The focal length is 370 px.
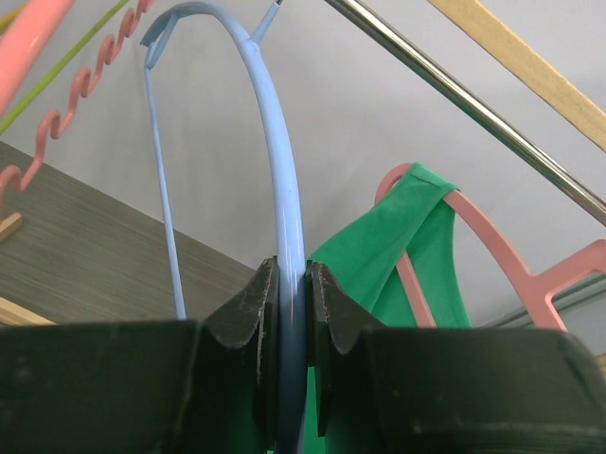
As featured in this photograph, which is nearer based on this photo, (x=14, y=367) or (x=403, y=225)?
(x=14, y=367)

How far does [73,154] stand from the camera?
64.5 cm

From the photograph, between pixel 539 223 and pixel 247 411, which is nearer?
pixel 247 411

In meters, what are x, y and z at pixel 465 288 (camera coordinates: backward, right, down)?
(-0.725, 0.316, 0.123)

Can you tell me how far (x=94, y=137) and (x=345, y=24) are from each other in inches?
17.53

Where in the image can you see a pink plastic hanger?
(497, 241)

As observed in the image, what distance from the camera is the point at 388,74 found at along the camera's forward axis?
0.48 meters

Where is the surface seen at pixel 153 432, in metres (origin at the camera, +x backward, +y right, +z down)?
(-0.031, -0.013, 0.018)

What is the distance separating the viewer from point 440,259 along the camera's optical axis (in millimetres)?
356

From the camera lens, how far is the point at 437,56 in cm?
44.9

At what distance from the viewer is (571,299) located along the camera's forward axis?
0.66 meters

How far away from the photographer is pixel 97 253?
61.4 cm

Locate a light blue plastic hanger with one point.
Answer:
(286,218)

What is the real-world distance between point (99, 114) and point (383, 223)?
47.8cm

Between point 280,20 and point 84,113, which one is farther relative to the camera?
point 84,113

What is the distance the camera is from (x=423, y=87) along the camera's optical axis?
1.580 feet

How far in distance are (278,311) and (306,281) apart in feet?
0.06

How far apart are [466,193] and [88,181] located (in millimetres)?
663

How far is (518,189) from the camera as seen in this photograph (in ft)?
1.83
